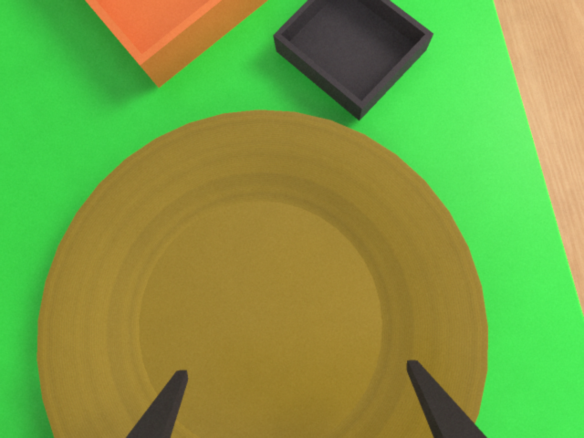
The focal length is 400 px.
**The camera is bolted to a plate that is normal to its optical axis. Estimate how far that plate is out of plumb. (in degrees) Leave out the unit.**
80

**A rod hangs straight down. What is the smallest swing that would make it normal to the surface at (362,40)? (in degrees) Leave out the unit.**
0

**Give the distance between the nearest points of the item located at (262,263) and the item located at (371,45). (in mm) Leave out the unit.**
14

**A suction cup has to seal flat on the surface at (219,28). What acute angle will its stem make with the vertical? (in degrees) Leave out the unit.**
90

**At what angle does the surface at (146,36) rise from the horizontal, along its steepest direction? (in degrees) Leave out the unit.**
0

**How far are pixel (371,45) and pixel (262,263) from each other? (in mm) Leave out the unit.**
151

